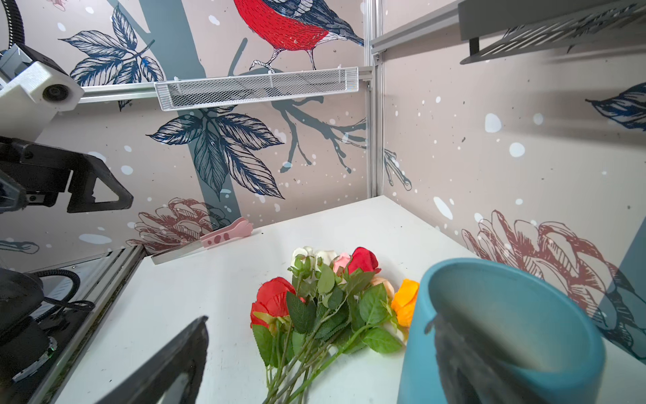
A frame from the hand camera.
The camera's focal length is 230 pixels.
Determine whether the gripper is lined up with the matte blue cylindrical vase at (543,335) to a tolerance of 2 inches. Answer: No.
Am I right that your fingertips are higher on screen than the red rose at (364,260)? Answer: No.
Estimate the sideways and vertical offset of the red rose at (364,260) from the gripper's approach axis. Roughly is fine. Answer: It's 7 centimetres right and 16 centimetres down in the gripper's frame.
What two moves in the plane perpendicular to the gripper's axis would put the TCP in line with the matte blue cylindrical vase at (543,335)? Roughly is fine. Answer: Go 11 centimetres right and 2 centimetres down.
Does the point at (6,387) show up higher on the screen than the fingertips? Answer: No.
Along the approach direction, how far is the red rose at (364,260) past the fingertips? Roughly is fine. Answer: I'd say 22 centimetres.
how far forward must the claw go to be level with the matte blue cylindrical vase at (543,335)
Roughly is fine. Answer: 1 centimetre ahead.
